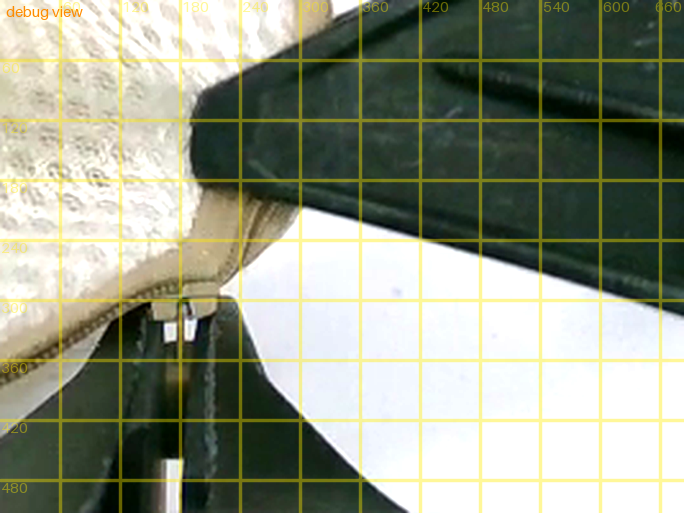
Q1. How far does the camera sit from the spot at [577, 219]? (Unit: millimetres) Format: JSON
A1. {"result_mm": 141}

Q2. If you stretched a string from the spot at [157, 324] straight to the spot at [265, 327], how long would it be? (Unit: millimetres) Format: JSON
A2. {"result_mm": 188}

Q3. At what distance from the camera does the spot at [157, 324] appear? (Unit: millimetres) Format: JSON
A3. {"result_mm": 126}

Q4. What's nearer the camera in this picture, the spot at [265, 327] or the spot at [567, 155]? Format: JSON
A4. {"result": "spot at [567, 155]"}

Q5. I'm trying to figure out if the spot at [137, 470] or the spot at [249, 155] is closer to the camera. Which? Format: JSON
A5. {"result": "spot at [137, 470]"}

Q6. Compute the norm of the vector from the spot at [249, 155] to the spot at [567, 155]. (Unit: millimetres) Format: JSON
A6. {"result_mm": 43}

